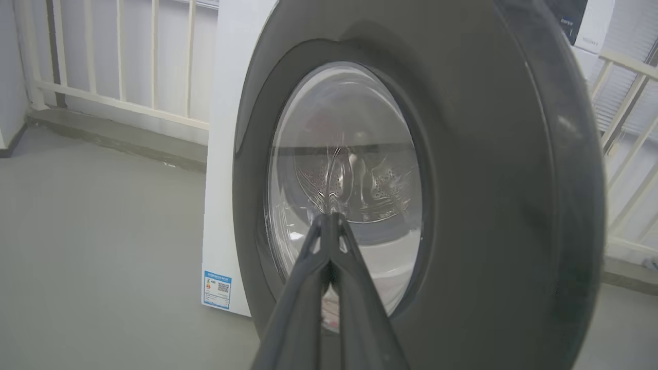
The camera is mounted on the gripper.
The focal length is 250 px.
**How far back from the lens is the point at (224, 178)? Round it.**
51 cm

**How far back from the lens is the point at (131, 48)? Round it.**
119 cm

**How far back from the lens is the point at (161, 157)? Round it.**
134 cm

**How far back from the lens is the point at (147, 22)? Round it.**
113 cm

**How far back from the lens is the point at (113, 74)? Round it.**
124 cm

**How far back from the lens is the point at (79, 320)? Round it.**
56 cm

